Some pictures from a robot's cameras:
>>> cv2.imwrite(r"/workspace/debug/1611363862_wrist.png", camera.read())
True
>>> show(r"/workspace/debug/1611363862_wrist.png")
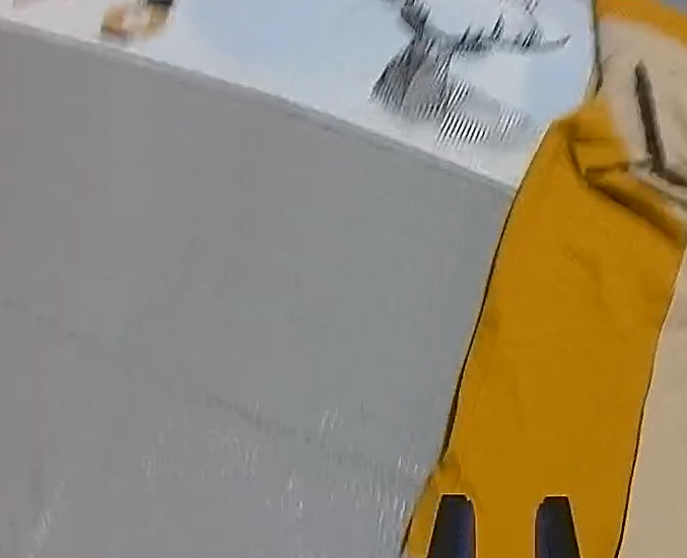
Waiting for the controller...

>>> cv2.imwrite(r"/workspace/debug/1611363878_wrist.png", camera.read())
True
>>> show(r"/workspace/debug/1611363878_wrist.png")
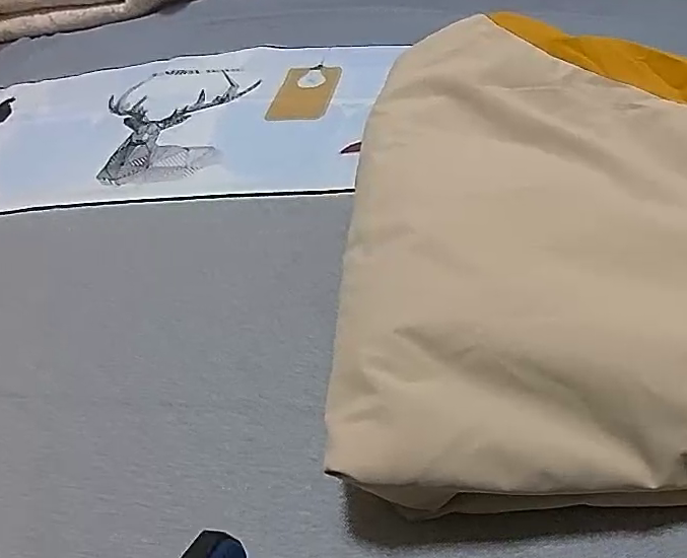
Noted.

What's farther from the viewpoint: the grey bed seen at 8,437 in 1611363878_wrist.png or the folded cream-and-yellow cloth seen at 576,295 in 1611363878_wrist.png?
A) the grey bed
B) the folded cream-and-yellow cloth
A
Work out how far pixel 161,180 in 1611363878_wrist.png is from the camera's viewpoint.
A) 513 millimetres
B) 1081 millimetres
A
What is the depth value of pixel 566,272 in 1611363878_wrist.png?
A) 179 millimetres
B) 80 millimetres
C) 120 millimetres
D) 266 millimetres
D
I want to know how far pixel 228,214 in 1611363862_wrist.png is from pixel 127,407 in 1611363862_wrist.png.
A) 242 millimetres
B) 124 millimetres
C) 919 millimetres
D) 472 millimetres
B
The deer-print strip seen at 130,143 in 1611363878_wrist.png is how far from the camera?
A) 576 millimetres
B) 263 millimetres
A
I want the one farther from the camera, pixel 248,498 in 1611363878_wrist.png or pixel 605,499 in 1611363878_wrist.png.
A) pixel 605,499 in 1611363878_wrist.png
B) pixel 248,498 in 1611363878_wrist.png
B
